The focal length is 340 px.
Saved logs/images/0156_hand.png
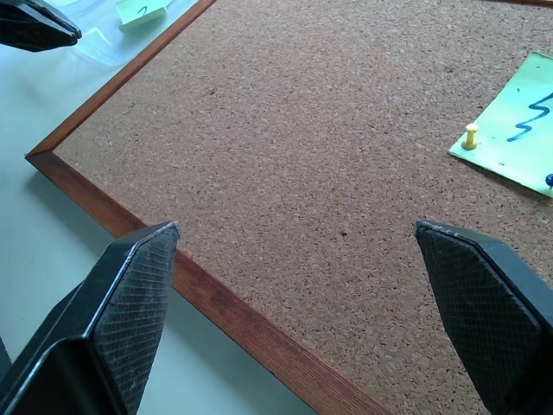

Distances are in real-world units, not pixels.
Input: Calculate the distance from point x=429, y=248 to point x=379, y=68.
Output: 172 millimeters
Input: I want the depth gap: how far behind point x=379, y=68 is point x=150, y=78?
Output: 64 millimeters
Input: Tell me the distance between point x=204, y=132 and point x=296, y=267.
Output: 124 millimeters
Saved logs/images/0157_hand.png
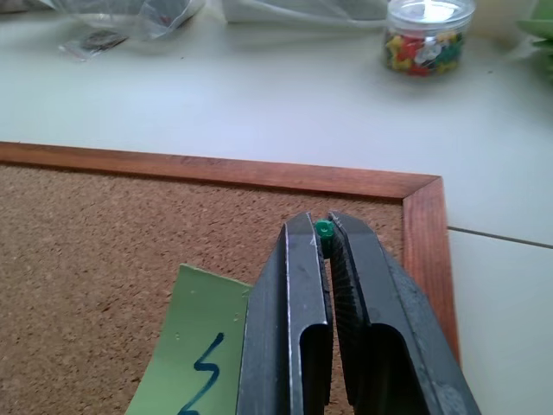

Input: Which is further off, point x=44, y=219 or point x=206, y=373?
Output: Point x=44, y=219
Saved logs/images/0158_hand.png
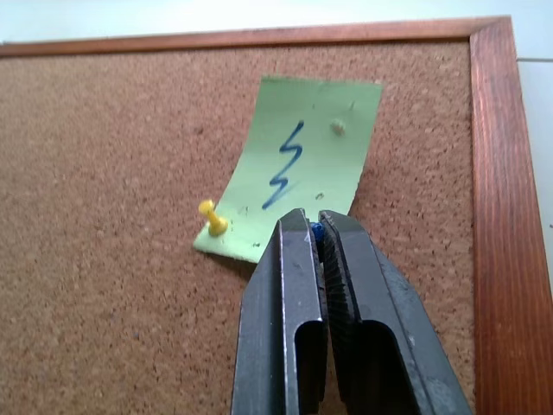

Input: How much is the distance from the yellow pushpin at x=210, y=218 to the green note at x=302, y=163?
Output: 41 millimeters
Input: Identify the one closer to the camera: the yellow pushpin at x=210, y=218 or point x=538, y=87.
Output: The yellow pushpin at x=210, y=218
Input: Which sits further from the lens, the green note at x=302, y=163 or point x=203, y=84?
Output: Point x=203, y=84
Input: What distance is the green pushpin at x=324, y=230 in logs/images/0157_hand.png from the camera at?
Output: 88 millimeters
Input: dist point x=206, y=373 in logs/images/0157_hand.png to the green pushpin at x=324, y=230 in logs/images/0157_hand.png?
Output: 66 millimeters
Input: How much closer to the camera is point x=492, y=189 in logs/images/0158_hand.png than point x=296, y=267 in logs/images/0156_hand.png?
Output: 59 millimeters
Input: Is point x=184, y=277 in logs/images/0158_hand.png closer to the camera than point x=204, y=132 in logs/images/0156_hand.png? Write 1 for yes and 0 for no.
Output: 1
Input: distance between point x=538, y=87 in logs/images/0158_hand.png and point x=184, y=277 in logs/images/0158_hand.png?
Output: 177 millimeters
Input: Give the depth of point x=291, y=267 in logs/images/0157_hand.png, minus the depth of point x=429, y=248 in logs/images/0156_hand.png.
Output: -22 millimeters
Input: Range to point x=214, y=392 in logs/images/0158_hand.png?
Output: 93 millimeters
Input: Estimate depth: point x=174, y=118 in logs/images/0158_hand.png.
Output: 176 millimeters
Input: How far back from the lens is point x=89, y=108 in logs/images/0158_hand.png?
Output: 200 millimeters
